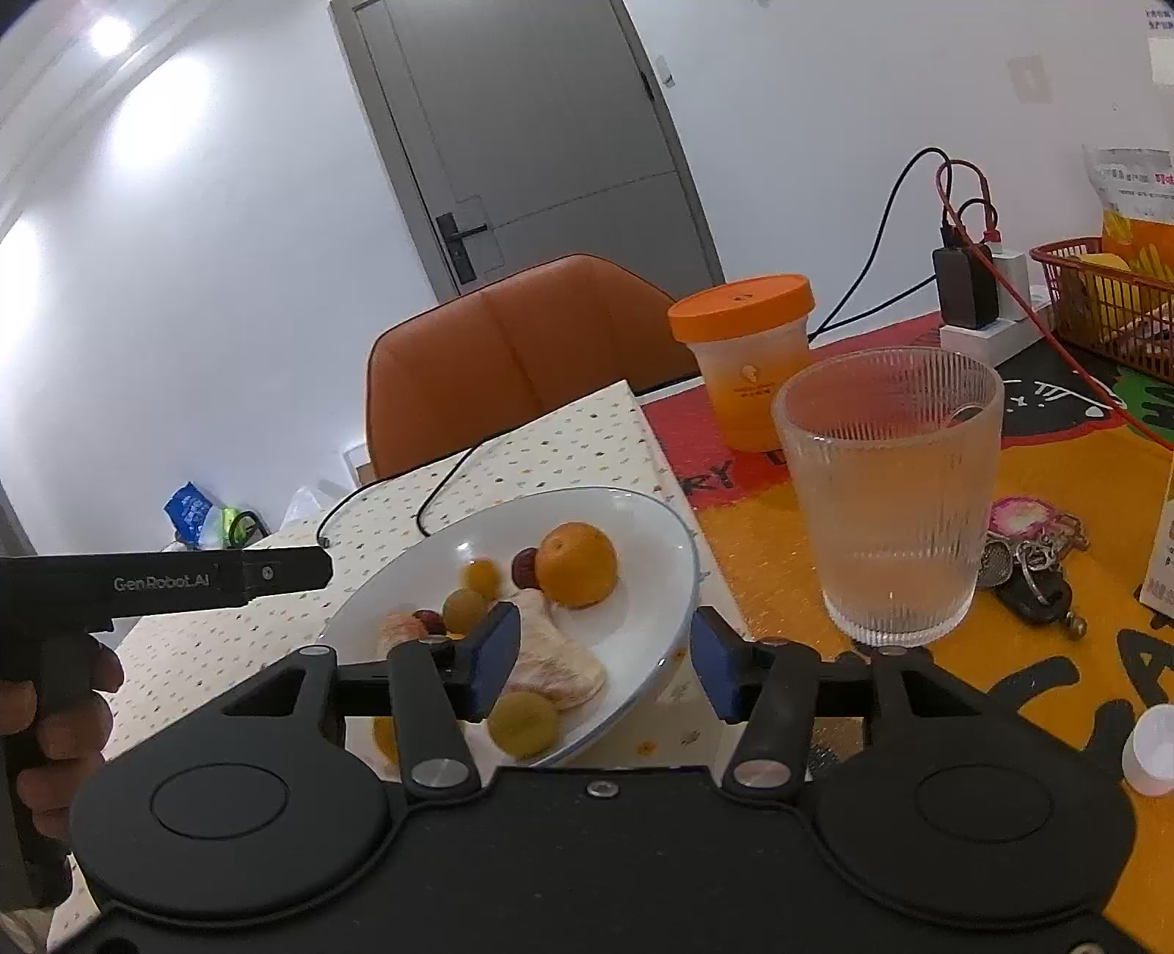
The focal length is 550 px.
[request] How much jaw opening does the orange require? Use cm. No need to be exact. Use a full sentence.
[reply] The breadth of the orange is about 4 cm.
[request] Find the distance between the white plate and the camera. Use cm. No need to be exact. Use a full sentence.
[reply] The depth of the white plate is 26 cm.
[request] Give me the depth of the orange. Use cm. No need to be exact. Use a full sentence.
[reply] The camera sees the orange at a depth of 26 cm.
